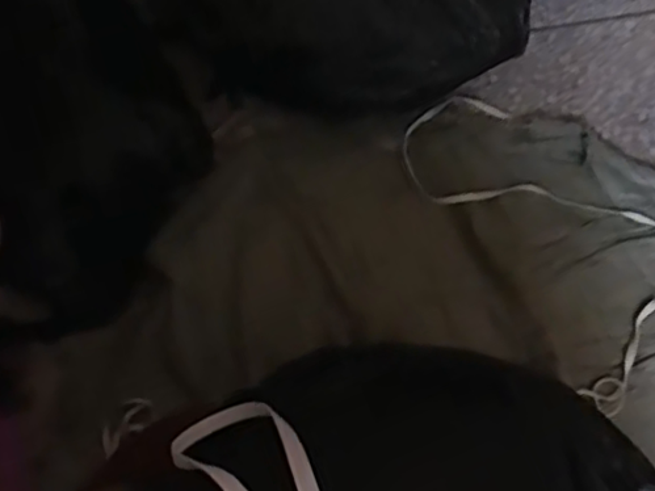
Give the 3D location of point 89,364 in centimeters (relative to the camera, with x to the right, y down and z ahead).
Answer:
(-27.0, 13.5, 84.4)

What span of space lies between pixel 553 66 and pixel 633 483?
62.5 centimetres

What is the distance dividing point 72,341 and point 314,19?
0.471m

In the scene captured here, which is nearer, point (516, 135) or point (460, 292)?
point (460, 292)

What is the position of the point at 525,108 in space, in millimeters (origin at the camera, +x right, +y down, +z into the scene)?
(258, -179, 980)

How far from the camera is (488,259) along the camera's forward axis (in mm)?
853

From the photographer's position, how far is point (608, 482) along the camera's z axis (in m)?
0.541

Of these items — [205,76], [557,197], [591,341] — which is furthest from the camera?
[205,76]

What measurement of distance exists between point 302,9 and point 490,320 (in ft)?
1.439

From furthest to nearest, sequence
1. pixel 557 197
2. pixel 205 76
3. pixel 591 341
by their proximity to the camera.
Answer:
pixel 205 76
pixel 557 197
pixel 591 341

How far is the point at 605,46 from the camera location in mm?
1037

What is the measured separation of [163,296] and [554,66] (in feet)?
1.968

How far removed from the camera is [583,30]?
1056 millimetres

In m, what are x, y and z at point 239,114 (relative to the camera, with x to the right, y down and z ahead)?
(-0.116, -0.173, 0.986)

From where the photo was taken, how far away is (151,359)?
2.765ft

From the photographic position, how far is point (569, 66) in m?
1.015

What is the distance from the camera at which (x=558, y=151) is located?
931mm

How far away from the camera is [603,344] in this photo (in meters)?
0.812

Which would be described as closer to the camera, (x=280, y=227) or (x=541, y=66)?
(x=280, y=227)

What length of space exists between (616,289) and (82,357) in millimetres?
609

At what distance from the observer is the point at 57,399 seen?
0.823 meters

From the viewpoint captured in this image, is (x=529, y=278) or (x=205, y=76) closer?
(x=529, y=278)

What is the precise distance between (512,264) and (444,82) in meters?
0.228
